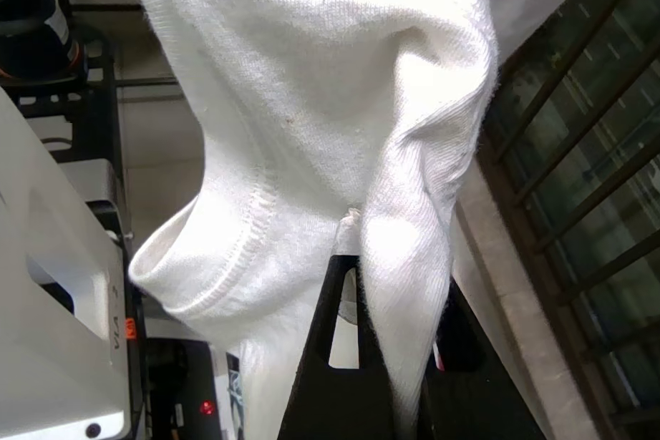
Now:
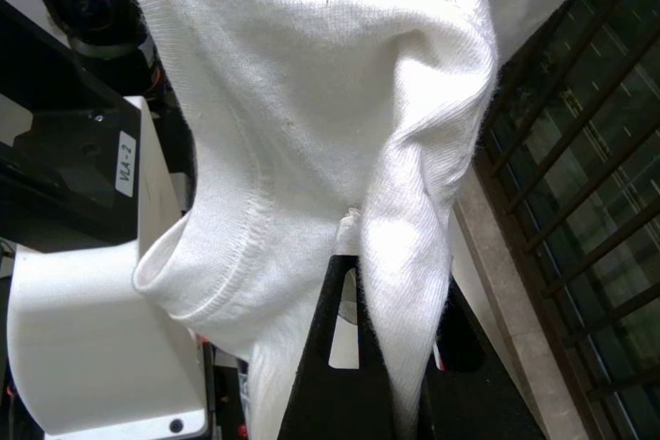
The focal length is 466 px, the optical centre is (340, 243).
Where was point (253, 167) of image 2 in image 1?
moved
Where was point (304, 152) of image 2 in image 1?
moved
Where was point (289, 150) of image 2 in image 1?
moved
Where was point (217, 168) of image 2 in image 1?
moved
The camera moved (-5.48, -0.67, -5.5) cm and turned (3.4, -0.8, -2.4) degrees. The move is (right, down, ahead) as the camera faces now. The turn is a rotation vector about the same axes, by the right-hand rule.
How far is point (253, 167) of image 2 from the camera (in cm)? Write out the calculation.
In image 1: it moved, so can't triangulate
Depth ~ 13.8 cm
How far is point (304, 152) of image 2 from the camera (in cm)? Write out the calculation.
In image 1: it moved, so can't triangulate
Depth ~ 12.2 cm
